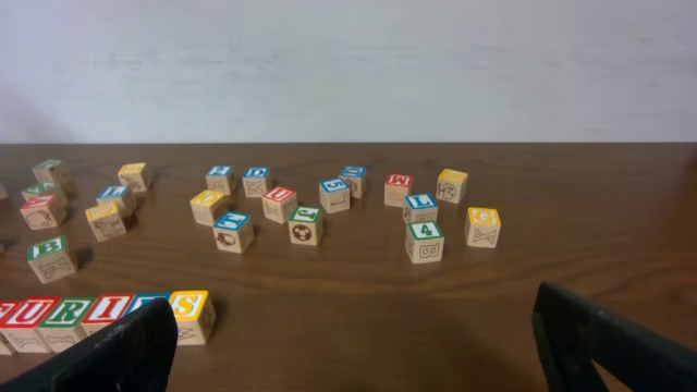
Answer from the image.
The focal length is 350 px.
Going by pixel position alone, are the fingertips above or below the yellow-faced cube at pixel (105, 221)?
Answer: below
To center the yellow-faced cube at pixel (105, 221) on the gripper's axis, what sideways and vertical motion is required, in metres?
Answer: left by 0.270 m and down by 0.119 m
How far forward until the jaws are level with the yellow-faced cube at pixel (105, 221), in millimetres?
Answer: 269 mm
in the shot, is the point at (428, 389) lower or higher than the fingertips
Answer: lower
